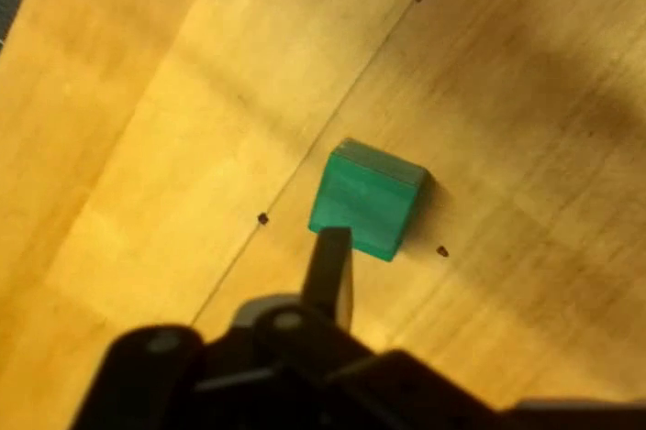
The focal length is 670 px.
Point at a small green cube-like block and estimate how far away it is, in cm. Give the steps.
Position in the image: (366, 200)
Edges: (320, 181), (415, 218)
Apparent span = √((415 - 320)² + (218 - 181)²) = 102 px
Real span ≈ 4.2 cm
Depth = focal length · real span / apparent span = 670 · 4.2 / 102 = 27.6 cm
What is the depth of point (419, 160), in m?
0.30
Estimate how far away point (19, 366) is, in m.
0.39
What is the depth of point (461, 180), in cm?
29.6
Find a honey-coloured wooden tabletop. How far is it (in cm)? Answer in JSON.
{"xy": [183, 173], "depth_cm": 32.2}
